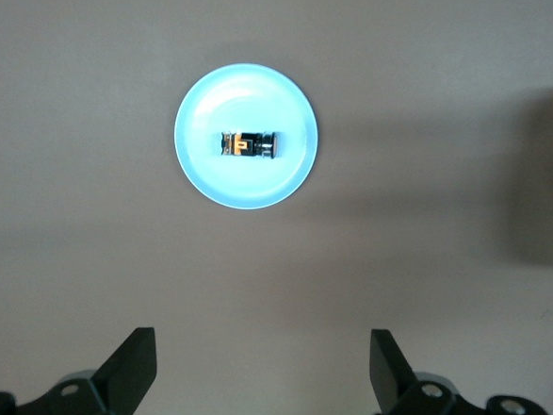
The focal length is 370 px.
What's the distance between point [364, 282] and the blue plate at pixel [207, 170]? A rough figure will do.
around 281 millimetres
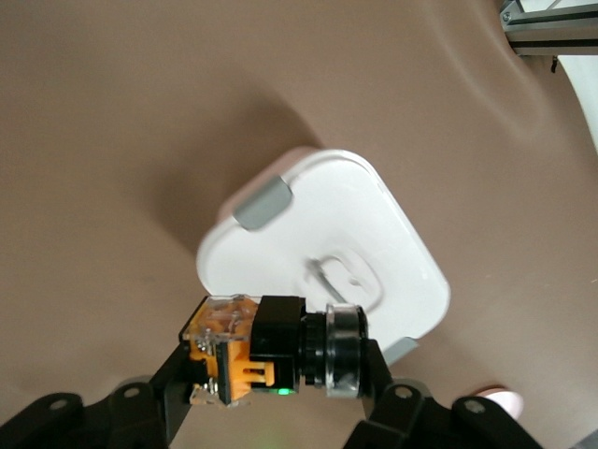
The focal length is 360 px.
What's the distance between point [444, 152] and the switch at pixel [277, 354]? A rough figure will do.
around 540 millimetres
